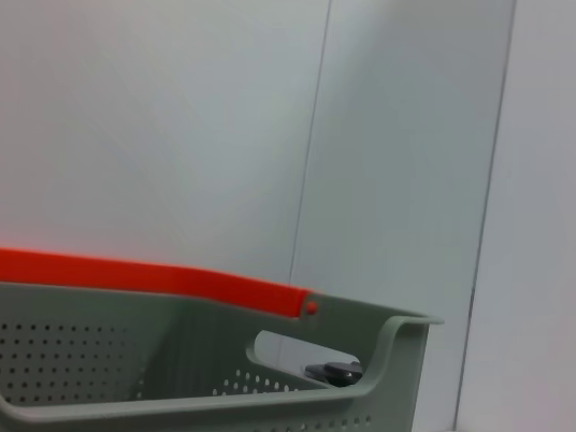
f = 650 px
Operator: Tell me which of the spot at [494, 138] and the spot at [124, 239] sits nearer to the lens.
Robot: The spot at [124, 239].
Operator: What's the z-distance of the spot at [384, 17] from the camera in inches?
Robot: Approx. 28.8 inches.
Operator: What is the depth value of the spot at [292, 241] in inches?
Robot: Approx. 26.1 inches.
Operator: From the camera, how far is the spot at [195, 216] in inches?
Robot: Approx. 22.5 inches.
